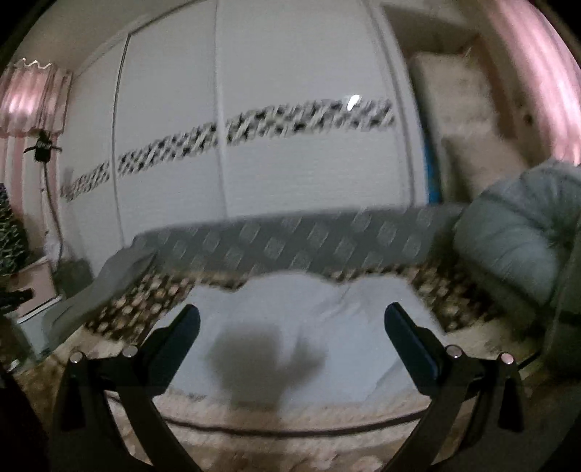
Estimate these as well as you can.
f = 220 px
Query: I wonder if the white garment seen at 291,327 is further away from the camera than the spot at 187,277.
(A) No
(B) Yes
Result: (A) No
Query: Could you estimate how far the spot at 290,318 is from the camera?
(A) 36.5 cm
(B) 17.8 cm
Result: (A) 36.5 cm
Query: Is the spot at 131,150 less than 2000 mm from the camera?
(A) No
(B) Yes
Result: (B) Yes
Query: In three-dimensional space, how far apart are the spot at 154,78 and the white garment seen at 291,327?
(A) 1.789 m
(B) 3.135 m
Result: (A) 1.789 m
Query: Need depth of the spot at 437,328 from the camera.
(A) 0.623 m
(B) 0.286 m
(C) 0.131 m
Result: (B) 0.286 m
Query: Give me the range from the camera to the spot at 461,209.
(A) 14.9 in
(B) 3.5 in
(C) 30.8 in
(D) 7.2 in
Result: (C) 30.8 in
